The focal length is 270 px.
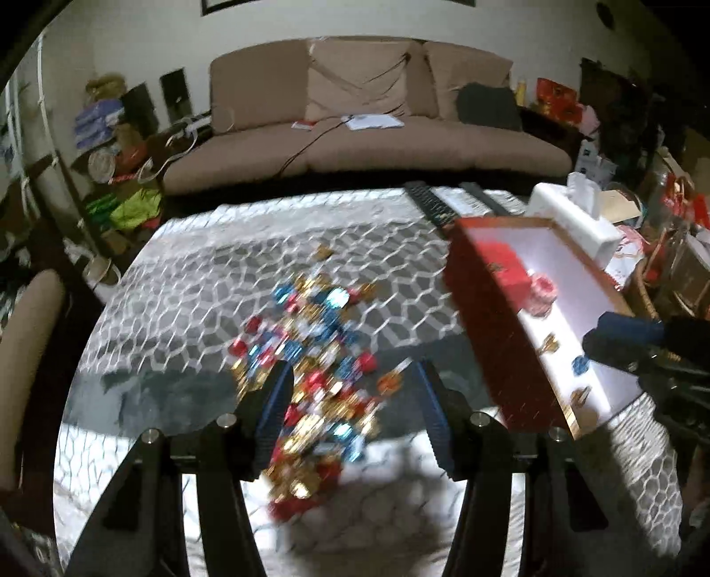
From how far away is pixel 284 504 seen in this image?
16.7 centimetres

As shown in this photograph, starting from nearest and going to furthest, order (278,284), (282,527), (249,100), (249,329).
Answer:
(282,527), (249,329), (278,284), (249,100)

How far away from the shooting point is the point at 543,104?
45.33 inches

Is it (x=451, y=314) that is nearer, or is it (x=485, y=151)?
(x=451, y=314)

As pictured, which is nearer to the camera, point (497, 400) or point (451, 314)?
point (497, 400)

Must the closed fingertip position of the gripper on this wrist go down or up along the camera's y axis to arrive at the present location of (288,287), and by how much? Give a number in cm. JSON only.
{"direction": "up", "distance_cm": 4.7}

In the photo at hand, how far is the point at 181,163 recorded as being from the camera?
0.847 m

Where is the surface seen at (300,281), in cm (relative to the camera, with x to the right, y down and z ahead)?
(-6.4, -2.0, 31.9)

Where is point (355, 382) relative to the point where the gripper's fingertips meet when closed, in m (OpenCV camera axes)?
(0.001, 0.045, 0.120)

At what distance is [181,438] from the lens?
0.223 ft

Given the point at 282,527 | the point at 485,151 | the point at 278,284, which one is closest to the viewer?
the point at 282,527

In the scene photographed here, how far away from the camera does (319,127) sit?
1004 mm

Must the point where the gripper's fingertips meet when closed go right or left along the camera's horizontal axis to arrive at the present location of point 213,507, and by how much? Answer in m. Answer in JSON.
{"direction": "left", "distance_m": 0.032}

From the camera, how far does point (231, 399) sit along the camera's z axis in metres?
0.243

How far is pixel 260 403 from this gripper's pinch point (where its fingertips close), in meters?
0.055

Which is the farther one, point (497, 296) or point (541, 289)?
point (541, 289)

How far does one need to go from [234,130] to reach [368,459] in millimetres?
1543

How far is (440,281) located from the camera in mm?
348

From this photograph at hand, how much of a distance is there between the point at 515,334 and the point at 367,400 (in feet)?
0.448

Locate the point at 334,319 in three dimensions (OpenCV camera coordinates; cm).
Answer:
(-2.0, 2.1, 27.8)

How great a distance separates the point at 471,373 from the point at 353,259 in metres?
0.219

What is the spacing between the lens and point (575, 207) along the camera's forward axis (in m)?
0.318

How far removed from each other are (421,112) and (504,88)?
0.534m

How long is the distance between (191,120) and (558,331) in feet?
4.944

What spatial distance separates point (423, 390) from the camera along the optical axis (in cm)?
10.4

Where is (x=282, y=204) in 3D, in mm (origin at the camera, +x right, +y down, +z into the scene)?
(-141, -184, 508)

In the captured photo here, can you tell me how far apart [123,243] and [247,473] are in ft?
5.292
